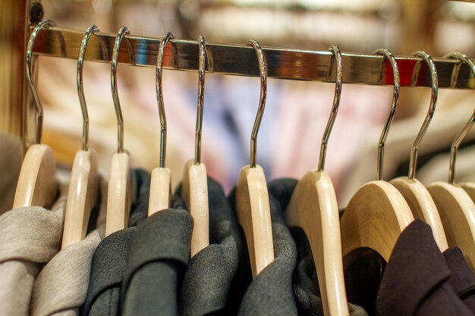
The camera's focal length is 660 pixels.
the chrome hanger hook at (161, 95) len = 102 mm.
